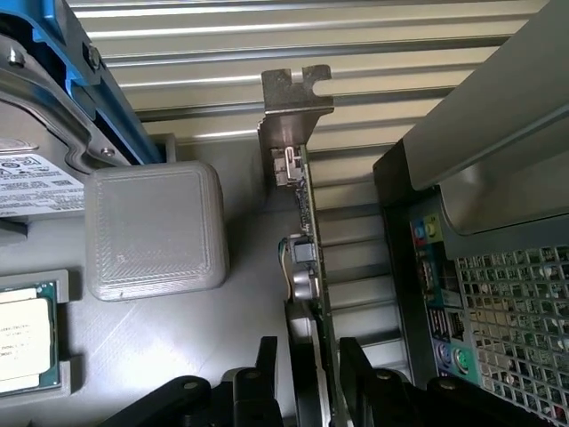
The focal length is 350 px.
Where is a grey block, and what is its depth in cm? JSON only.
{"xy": [155, 228], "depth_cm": 7.1}
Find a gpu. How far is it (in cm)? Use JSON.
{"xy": [308, 214], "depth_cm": 13.3}
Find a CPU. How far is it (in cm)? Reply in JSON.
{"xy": [28, 338], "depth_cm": 17.7}
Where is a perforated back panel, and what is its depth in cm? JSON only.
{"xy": [507, 302], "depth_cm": 14.5}
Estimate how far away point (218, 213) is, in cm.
7.5
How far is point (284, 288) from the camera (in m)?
0.211
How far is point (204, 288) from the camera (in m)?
0.072
